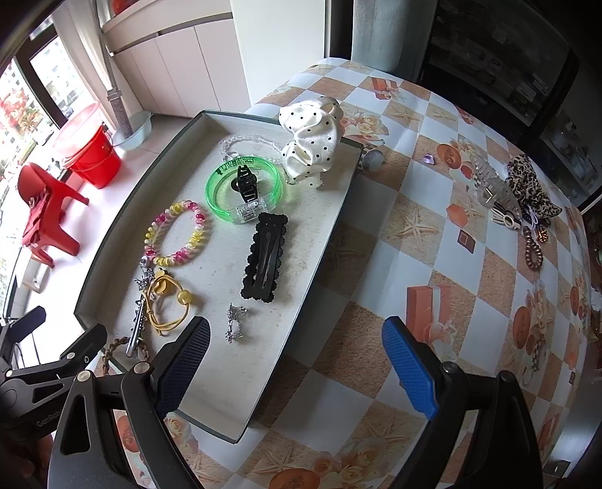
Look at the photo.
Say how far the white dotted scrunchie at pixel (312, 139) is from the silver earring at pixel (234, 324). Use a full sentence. Taking depth into account, the white dotted scrunchie at pixel (312, 139) and the silver earring at pixel (234, 324) are 16.7 cm apart.
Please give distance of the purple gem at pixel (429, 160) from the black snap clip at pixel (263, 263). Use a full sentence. In the real scene, the purple gem at pixel (429, 160) and the black snap clip at pixel (263, 263) are separated by 24.7 cm, point to point.
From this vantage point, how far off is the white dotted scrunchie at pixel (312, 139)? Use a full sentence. In this image, the depth of the white dotted scrunchie at pixel (312, 139) is roughly 17.3 cm.
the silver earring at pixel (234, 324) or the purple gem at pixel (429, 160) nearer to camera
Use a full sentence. Depth-wise, of the silver earring at pixel (234, 324) and the purple gem at pixel (429, 160), the nearer is the silver earring.
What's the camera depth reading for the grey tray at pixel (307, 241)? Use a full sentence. The distance between the camera and the grey tray at pixel (307, 241) comes out to 21.1 cm.
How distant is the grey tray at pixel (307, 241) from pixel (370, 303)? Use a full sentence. The real-world distance between pixel (370, 303) and the grey tray at pixel (307, 241) is approximately 8.0 cm.
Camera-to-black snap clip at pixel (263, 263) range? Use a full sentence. The camera sees the black snap clip at pixel (263, 263) at a depth of 19.7 cm.
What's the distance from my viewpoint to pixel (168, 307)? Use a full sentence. Pixel (168, 307) has a depth from the camera of 19.0 cm.
